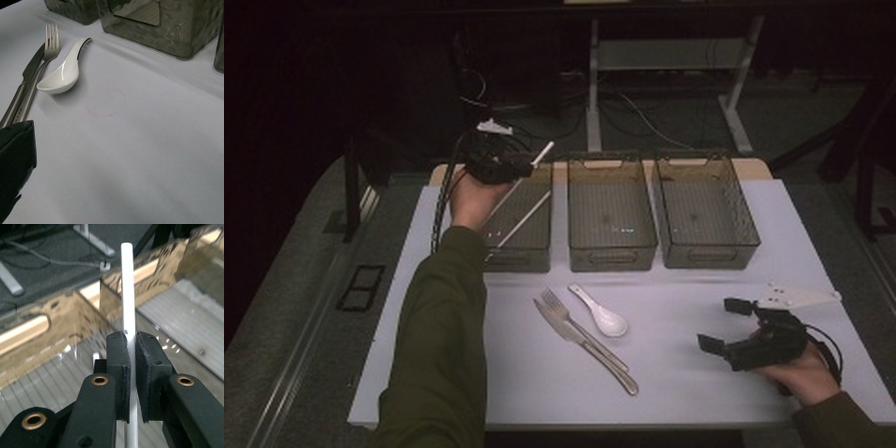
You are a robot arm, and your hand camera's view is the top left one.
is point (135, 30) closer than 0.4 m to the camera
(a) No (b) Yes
b
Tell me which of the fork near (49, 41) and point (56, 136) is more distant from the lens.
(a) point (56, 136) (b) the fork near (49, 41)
b
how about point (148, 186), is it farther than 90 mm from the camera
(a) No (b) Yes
b
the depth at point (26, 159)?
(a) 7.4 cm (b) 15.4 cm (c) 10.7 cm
a
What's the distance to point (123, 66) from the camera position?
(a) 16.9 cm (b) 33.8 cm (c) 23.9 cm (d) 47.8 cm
c
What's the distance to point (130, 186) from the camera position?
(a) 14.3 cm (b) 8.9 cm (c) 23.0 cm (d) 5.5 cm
a
